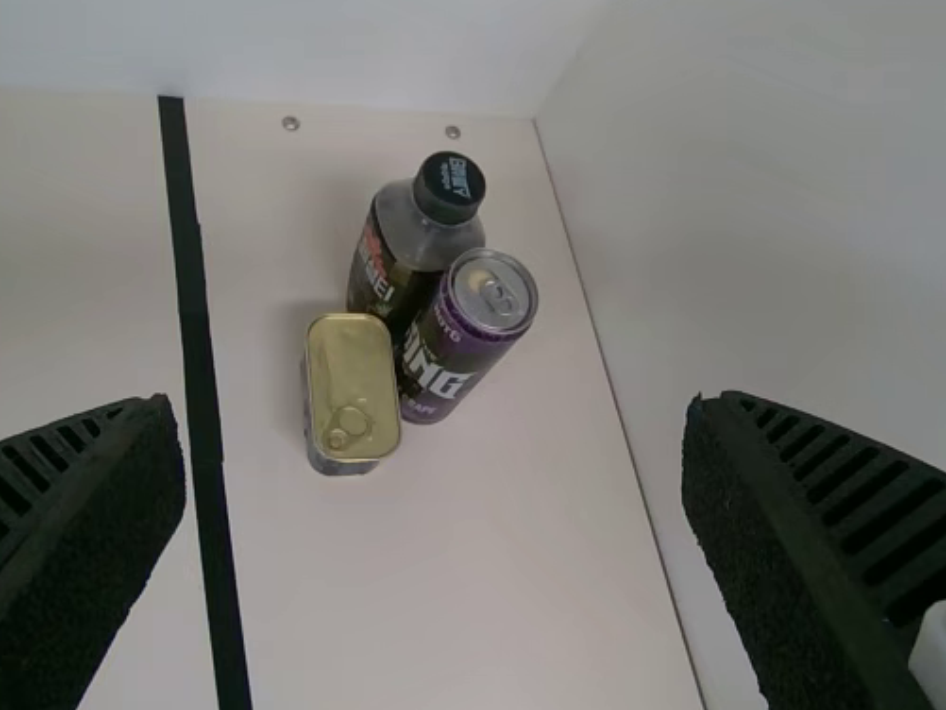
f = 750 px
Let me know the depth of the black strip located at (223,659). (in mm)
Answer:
430 mm
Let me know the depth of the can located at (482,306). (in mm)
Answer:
410 mm
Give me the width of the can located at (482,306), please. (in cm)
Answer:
4.9 cm
